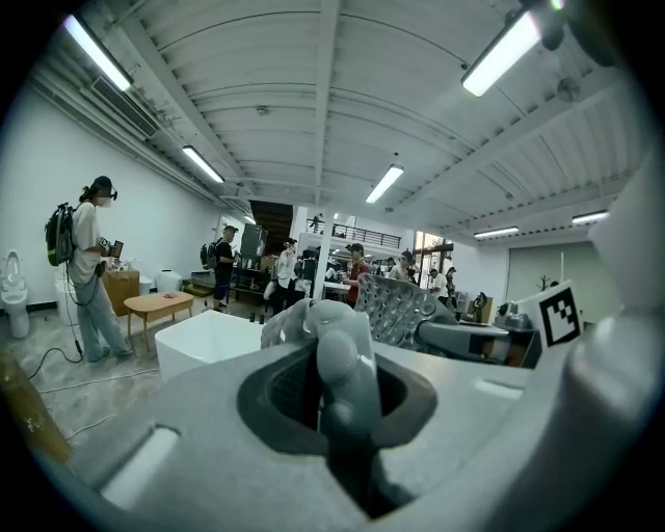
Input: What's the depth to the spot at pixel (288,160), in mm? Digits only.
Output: 2403
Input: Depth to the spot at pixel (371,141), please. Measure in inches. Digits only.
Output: 68.5
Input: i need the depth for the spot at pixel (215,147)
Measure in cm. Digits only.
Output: 175.9
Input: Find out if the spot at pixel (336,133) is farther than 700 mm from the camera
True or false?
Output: True
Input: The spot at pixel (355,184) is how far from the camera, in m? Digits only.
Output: 2.953
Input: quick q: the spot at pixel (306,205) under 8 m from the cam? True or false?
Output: True
